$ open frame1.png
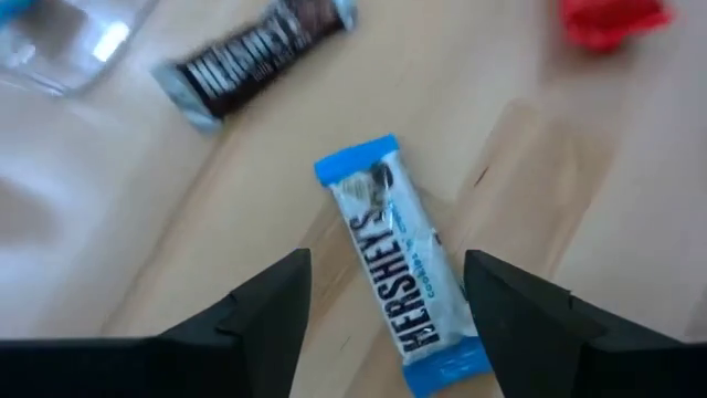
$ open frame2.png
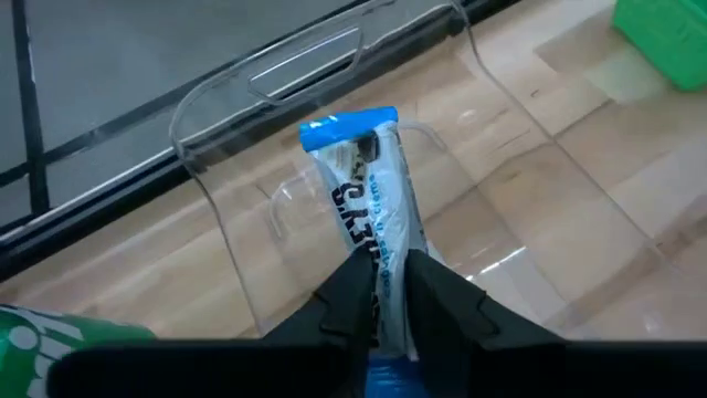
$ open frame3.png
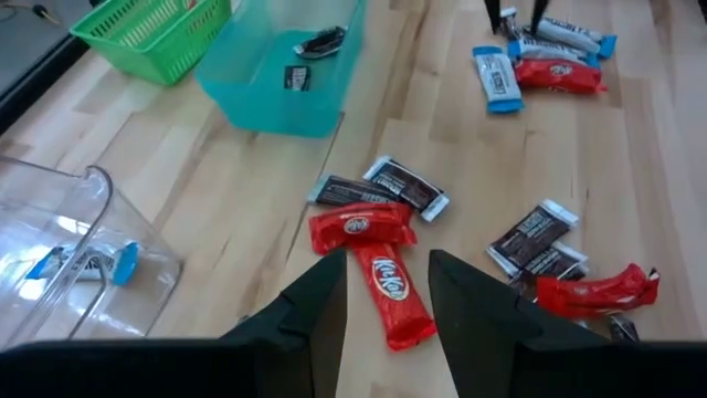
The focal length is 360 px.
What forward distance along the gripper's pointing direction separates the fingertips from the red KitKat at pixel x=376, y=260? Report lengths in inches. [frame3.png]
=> 5.5
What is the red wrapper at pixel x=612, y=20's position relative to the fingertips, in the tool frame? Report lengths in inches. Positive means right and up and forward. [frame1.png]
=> (3.2, 2.9, 1.7)
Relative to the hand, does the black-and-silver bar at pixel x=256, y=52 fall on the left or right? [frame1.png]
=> left
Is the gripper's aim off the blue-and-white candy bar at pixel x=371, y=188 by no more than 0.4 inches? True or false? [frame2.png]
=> false
